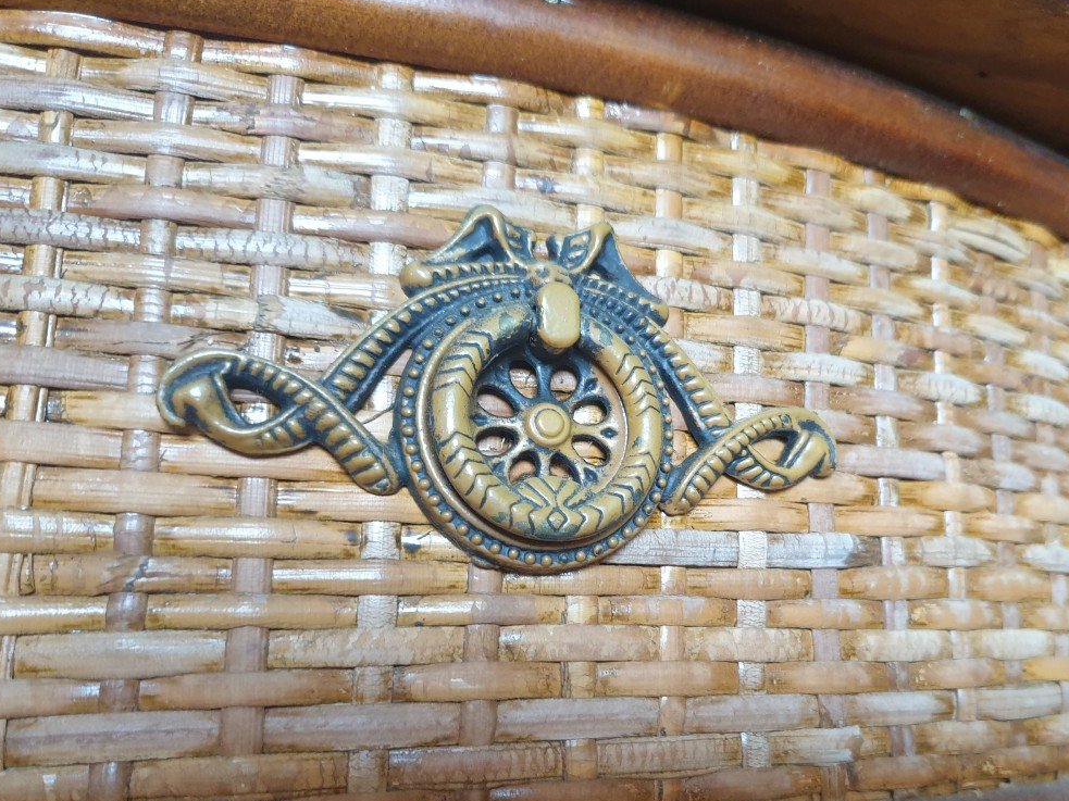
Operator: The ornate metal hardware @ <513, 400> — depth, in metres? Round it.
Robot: ~0.16 metres.
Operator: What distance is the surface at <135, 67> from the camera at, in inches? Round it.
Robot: ~6 inches.
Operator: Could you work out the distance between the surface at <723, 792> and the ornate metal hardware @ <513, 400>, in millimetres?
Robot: ~69 millimetres.
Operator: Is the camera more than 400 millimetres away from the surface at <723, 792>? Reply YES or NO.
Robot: NO.
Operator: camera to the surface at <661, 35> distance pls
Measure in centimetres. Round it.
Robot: ~17 centimetres.
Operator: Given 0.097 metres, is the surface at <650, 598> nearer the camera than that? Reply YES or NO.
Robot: NO.
